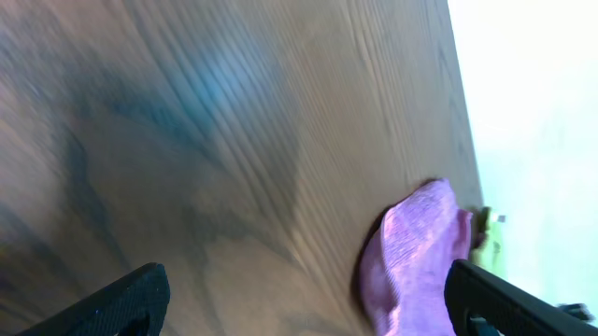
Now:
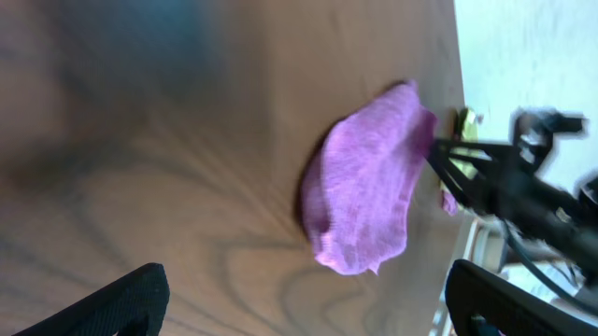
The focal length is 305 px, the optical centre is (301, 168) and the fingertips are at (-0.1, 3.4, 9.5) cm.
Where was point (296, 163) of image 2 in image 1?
[355, 246]
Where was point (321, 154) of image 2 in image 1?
[378, 237]
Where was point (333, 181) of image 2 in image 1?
[389, 264]
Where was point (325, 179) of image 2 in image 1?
[384, 260]
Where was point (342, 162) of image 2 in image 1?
[396, 246]
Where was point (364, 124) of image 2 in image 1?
[411, 212]
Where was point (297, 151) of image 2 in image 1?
[357, 235]
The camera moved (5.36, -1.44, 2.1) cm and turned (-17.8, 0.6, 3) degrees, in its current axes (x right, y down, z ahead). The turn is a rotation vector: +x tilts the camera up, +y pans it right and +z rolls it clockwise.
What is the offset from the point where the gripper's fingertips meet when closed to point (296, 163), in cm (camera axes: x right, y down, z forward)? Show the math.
Same point in image 1: (355, 246)
Lens distortion: small
Without the rotation = (355, 246) rotated by (17.8, -0.6, -3) degrees = (352, 147)
Parallax in x = 352 − 296 = 56 px
Pixels from centre = 352 − 301 = 51 px
Depth = (focal length × move right − pixels from centre × move ahead) / parallax = (305 × 5.36 − 51 × 2.1) / 56 = (1634.8 − 107.1) / 56 = 1527.7 / 56 = 27.3 cm
Right of the camera = (x − centre x) × depth / focal length = (296 − 301) × 27.3 / 305 = -0.4 cm
Down from the camera = (y − centre y) × depth / focal length = (163 − 168) × 27.3 / 305 = -0.4 cm
From the fingertips = (right, down, depth) − fingertips = (-0.4, -0.4, 27.3) − (-0.1, 3.4, 9.5) = (-0.3, -3.8, 17.8) cm
Between the fingers? no
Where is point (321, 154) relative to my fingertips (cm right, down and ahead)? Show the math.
Same point in image 1: (378, 237)
Lens distortion: small
Without the rotation = (378, 237) rotated by (17.8, -0.6, -3) degrees = (374, 137)
Parallax in x = 374 − 321 = 53 px
Pixels from centre = 374 − 301 = 73 px
Depth = (focal length × move right − pixels from centre × move ahead) / parallax = (305 × 5.36 − 73 × 2.1) / 53 = (1634.8 − 153.3) / 53 = 1481.5 / 53 = 28.0 cm
Right of the camera = (x − centre x) × depth / focal length = (321 − 301) × 28.0 / 305 = 1.8 cm
Down from the camera = (y − centre y) × depth / focal length = (154 − 168) × 28.0 / 305 = -1.3 cm
From the fingertips = (right, down, depth) − fingertips = (1.8, -1.3, 28.0) − (-0.1, 3.4, 9.5) = (1.9, -4.7, 18.5) cm
Between the fingers? no
